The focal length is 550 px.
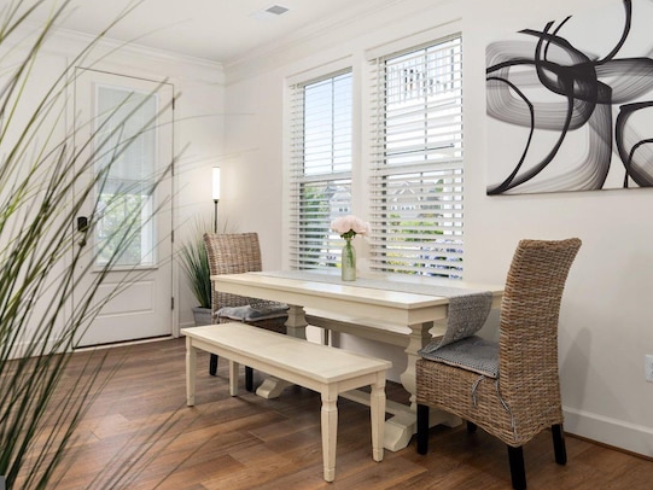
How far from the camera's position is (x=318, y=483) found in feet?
7.46

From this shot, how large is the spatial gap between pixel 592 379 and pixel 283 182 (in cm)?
290

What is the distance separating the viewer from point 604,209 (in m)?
2.76

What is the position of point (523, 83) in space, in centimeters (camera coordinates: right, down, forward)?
(109, -89, 306)

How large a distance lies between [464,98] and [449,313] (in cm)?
151

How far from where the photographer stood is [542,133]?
299 cm

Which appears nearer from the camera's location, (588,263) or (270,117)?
(588,263)

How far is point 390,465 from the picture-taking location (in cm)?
246

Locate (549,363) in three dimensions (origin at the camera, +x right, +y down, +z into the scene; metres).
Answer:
(0.97, 0.52, 2.40)

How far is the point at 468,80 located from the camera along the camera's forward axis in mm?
3355

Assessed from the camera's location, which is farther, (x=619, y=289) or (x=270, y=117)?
(x=270, y=117)

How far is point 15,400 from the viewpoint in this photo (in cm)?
46

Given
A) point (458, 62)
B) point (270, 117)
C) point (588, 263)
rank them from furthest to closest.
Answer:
1. point (270, 117)
2. point (458, 62)
3. point (588, 263)

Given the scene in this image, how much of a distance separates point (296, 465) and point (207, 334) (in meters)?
1.03

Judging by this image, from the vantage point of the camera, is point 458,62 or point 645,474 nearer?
point 645,474

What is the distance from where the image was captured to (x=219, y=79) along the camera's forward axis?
5481 millimetres

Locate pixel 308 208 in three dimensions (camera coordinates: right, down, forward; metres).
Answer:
(-0.16, -0.31, 4.66)

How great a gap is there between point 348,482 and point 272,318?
1.59m

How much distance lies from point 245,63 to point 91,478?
13.1 ft

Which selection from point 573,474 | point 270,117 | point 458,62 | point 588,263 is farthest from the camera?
point 270,117

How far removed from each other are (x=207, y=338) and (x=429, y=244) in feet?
5.12

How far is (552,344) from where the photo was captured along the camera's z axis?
2.43 meters

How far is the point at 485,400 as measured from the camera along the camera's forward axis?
230 cm
